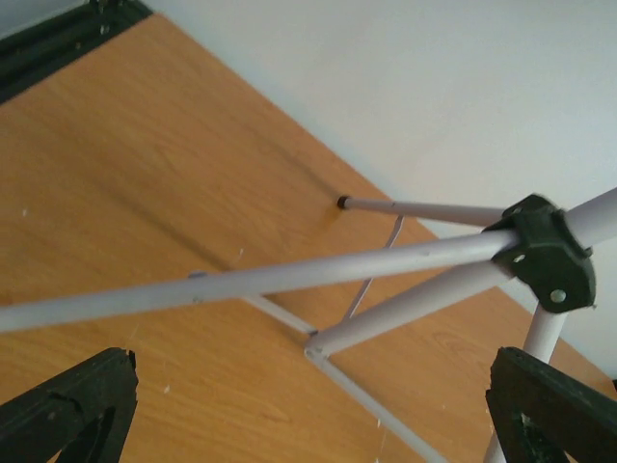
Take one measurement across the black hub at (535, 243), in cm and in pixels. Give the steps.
Actual size: about 5.8 cm
Edge pixels: (503, 213), (594, 298)
Size in the image = sqrt((594 - 503)^2 + (298 - 213)^2) = 125 px
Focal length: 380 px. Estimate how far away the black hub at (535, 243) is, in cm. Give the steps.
Depth = focal length * actual size / size in the image = 380 * 5.8 / 125 = 17.6 cm
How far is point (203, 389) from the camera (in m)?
0.284
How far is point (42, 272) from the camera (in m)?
0.255
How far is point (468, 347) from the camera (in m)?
0.531
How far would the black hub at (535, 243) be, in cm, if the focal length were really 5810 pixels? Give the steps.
Depth = focal length * actual size / size in the image = 5810 * 5.8 / 125 = 269.6 cm
